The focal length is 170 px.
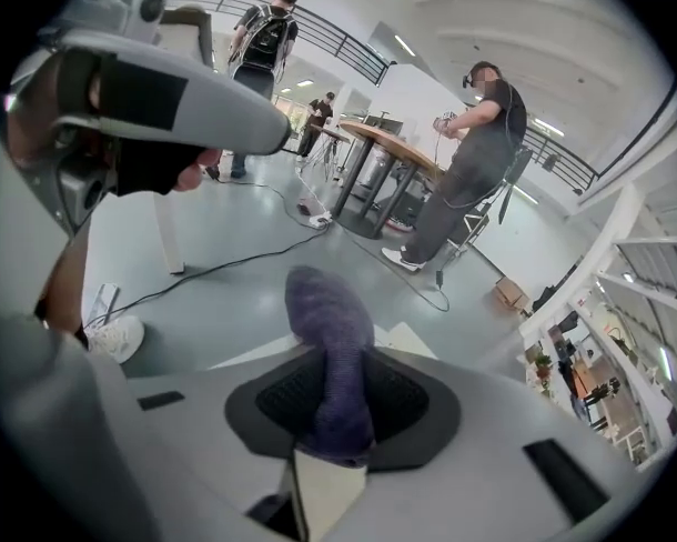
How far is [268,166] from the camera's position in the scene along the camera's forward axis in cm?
206.1

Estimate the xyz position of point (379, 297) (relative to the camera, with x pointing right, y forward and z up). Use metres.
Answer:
(0.223, 0.906, -0.145)

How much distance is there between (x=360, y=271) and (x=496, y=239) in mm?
5177

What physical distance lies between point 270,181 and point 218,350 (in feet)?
5.619

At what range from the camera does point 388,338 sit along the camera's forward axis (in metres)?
0.177

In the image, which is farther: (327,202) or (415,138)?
(415,138)

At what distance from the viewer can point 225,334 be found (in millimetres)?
449

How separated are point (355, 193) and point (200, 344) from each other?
250.0 centimetres

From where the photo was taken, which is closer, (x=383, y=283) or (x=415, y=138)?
(x=383, y=283)

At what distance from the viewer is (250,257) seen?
2.380 feet

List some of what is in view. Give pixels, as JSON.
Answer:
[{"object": "cloth", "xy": [327, 341]}]

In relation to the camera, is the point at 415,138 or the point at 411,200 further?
the point at 415,138

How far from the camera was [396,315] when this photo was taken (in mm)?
849

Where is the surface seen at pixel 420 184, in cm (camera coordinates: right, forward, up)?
(93.1, 165.9, 97.7)

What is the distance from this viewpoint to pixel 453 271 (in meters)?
1.797

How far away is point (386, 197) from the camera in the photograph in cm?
194.1

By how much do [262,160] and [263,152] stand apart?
2965 millimetres

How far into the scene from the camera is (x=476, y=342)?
37.06 inches
